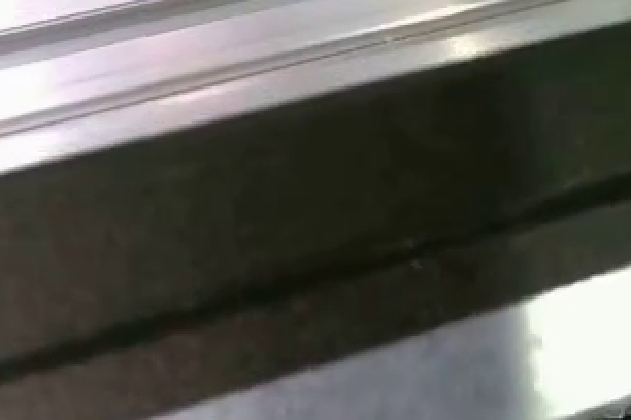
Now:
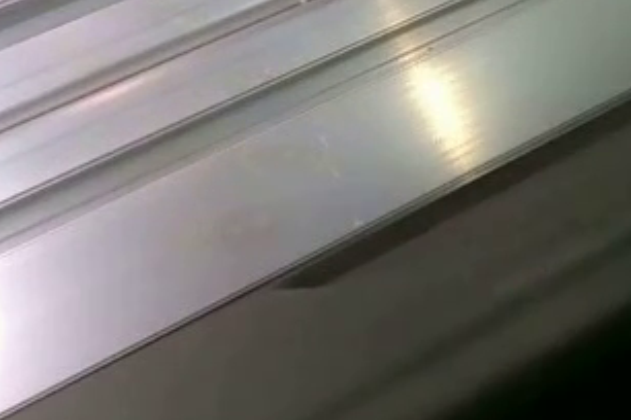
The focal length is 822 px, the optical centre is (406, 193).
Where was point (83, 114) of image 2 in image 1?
[184, 105]
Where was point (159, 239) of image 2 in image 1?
hidden
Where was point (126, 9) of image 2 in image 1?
[238, 23]
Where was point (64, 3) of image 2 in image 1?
[189, 10]
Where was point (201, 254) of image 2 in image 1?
hidden
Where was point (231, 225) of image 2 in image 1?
hidden
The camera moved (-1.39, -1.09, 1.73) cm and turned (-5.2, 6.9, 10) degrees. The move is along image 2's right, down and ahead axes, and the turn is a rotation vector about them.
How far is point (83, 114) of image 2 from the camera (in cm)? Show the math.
Same point in image 1: (184, 105)
Lens distortion: small
Corrected for the turn = (184, 105) rotated by (5.2, -6.9, -10) degrees = (51, 75)
Disparity in y = 75 - 114 = -39 px
Pixels from centre = 75 - 193 = -118 px
Depth = (focal length * move down - pixels from centre * move ahead) / disparity = (822 * (-1.09) - (-118) * 1.73) / (-39) = (-895.98 - (-204.14)) / (-39) = -691.84 / (-39) = 17.7 cm
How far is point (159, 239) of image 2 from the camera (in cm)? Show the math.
Same point in image 1: hidden, so can't triangulate
Depth by eye: about 17.9 cm
